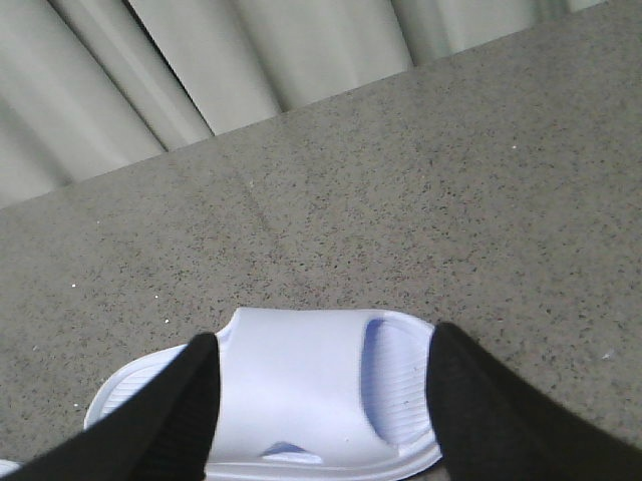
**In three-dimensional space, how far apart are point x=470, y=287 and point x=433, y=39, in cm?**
34

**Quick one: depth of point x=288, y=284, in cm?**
38

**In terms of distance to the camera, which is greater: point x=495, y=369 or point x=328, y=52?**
point x=328, y=52

